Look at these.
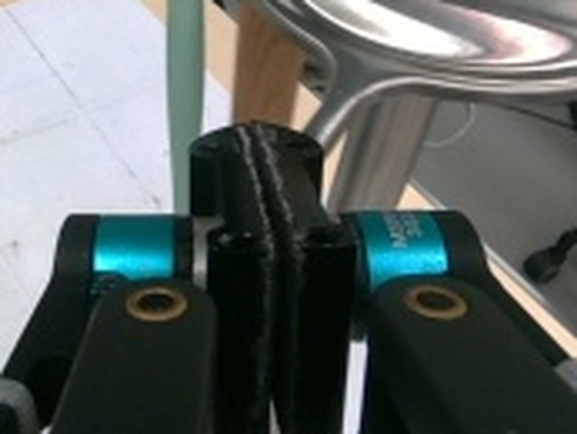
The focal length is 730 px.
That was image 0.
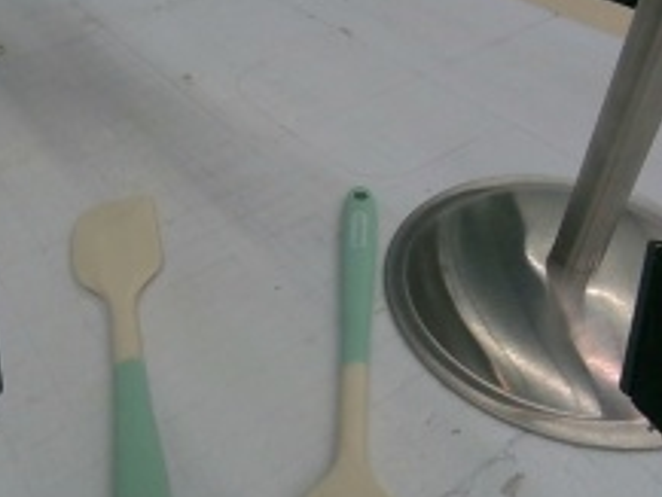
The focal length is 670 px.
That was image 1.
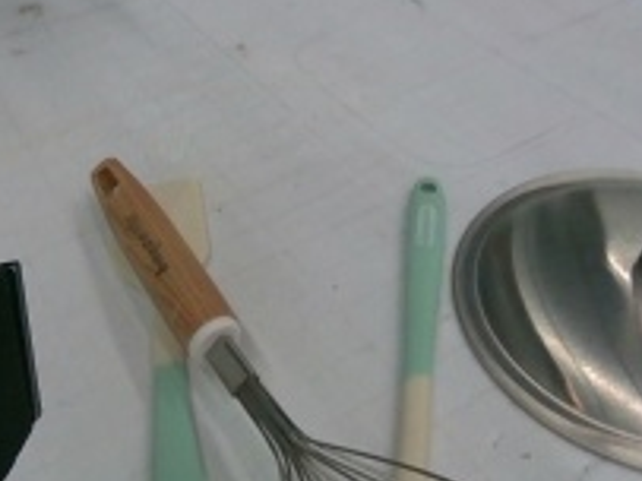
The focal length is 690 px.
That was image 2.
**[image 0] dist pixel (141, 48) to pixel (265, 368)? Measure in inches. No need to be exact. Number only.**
26

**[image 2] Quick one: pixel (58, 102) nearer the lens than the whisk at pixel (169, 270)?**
No.

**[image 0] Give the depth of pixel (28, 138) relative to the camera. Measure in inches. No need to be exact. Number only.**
24

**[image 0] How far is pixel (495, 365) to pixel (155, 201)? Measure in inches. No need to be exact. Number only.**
21

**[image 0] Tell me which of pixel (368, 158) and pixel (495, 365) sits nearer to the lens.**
pixel (495, 365)

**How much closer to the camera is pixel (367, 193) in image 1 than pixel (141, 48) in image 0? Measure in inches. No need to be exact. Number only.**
15

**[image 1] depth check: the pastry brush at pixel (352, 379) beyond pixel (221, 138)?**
No.

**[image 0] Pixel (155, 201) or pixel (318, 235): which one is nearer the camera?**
pixel (318, 235)

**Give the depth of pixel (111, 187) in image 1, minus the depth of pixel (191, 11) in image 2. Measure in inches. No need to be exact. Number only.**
-4

